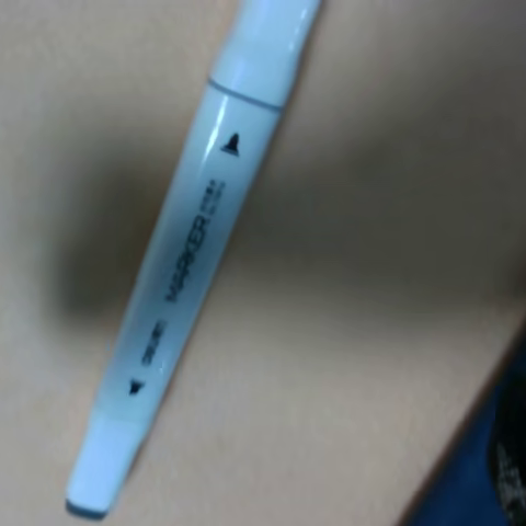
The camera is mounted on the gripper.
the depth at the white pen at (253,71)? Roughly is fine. I'd say 13 cm.
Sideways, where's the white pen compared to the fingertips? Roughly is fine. Roughly 1 cm right for the white pen.
